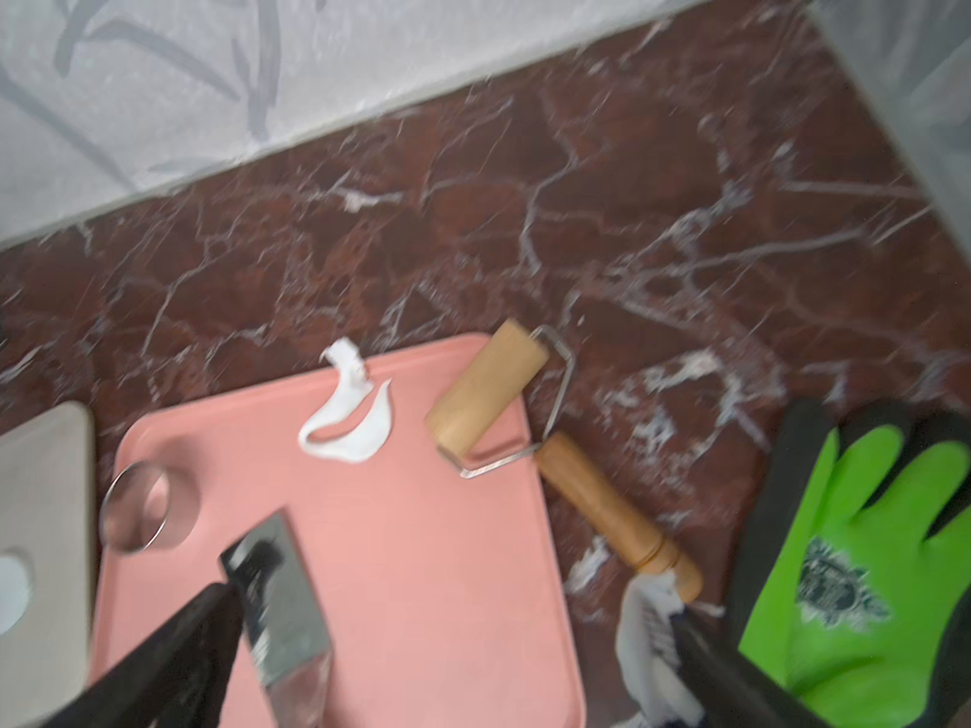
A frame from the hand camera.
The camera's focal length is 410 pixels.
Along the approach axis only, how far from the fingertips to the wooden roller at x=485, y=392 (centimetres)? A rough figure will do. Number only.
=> 18
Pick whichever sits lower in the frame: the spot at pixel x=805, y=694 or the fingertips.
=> the spot at pixel x=805, y=694
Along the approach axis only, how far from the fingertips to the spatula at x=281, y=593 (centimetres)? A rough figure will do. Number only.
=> 15
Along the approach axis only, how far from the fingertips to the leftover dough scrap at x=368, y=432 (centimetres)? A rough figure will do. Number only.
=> 22
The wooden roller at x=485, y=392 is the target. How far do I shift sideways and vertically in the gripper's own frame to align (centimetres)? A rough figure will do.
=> 4 right; 5 down
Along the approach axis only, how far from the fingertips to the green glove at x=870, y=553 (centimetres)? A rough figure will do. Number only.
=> 10
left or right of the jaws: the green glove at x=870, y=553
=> right
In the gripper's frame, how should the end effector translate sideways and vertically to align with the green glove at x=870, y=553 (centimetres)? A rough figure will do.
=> 24 right; 10 down
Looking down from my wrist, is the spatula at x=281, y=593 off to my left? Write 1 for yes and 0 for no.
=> 1
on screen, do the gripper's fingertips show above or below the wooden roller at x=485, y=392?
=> below
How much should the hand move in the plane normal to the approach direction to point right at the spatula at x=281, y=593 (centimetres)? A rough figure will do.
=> 12 left; 20 down
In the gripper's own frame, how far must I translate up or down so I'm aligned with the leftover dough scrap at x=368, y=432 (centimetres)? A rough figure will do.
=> 11 down
